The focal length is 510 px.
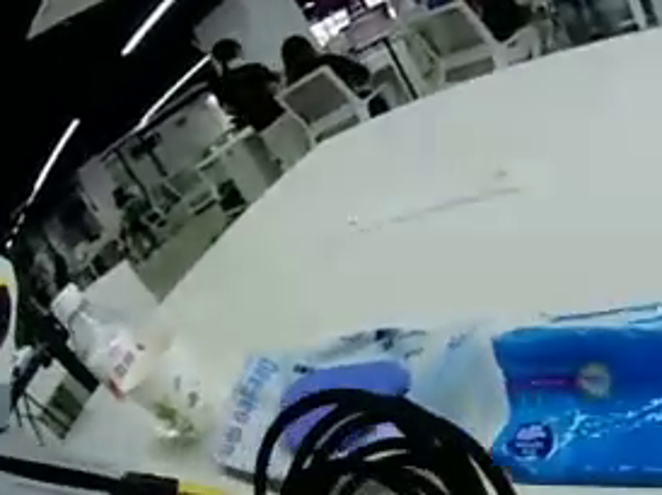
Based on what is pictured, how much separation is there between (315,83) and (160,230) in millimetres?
3219

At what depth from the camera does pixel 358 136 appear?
111.5cm

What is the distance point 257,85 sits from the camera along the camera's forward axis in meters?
3.60

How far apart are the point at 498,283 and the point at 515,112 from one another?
40.4 cm

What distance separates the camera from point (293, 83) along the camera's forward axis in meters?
3.03

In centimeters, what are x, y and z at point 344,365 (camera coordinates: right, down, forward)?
(0.8, 8.3, 35.5)

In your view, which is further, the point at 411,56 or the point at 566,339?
the point at 411,56

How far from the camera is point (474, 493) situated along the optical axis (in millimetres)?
124

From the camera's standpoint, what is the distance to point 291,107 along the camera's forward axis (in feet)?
10.34

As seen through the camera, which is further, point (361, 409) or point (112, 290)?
point (112, 290)

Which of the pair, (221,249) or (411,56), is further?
(411,56)

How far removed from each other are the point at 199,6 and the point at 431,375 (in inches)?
247.26

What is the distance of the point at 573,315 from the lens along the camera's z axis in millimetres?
268

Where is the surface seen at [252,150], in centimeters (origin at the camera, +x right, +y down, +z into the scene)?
(-69.8, -82.9, 430.2)

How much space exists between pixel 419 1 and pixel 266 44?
2805mm

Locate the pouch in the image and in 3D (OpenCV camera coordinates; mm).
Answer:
[324, 375], at (-6, 91, 360)

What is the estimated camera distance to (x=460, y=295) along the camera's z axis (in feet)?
1.18

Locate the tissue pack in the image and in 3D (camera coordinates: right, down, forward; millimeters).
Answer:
(631, 394), at (132, 63, 190)

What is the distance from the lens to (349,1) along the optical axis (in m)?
3.43
